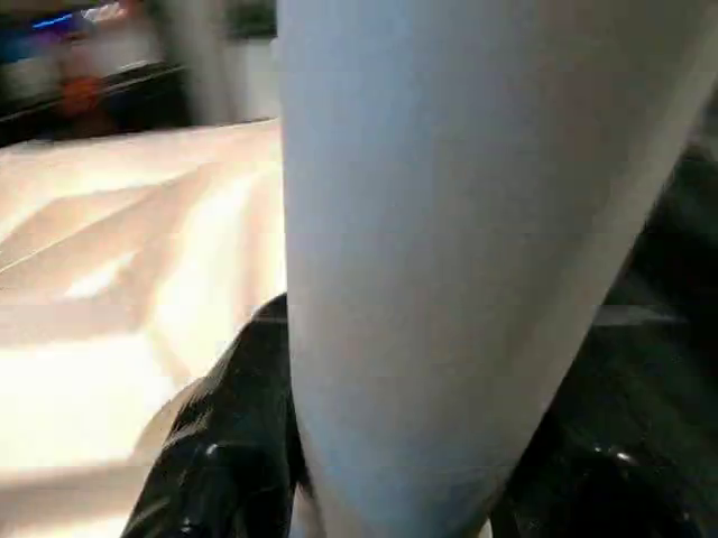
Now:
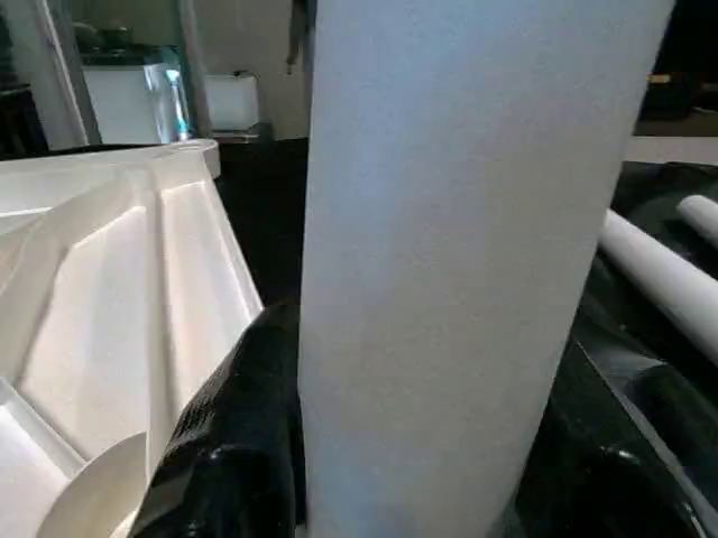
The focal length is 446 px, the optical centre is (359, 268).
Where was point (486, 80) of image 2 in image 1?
out of view
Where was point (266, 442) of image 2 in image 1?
on the gripper
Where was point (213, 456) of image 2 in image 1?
on the gripper
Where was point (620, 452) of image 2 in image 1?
on the gripper
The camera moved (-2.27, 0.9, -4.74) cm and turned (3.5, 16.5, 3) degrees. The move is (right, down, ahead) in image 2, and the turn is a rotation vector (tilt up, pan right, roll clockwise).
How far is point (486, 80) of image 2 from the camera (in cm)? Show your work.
Match in image 1: out of view, so can't triangulate
Depth by eye ≈ 5.0 cm
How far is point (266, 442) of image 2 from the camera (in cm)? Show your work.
Match in image 1: it moves with the camera, so can't triangulate
Depth by eye ≈ 6.1 cm
